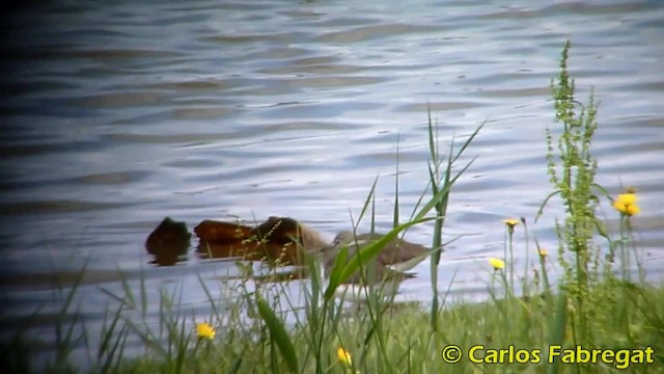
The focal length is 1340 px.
Depth of the brown object in water at [258, 240] from the viewer? Answer in a sentence. -> The distance between the lens and the brown object in water at [258, 240] is 269 cm.
Depth of pixel [25, 129] from the viewer? Answer in a sentence. -> The distance between the lens and pixel [25, 129] is 269 cm.
Depth of pixel [636, 316] from the viewer? Answer in a sentence. -> The distance between the lens and pixel [636, 316] is 260 cm.
Depth of pixel [224, 179] from the viewer? Answer in a sentence. -> The distance between the lens and pixel [224, 179] is 279 cm.
Depth of pixel [173, 313] from the viewer? Answer in a sentence. -> The distance between the lens and pixel [173, 313] is 264 cm.
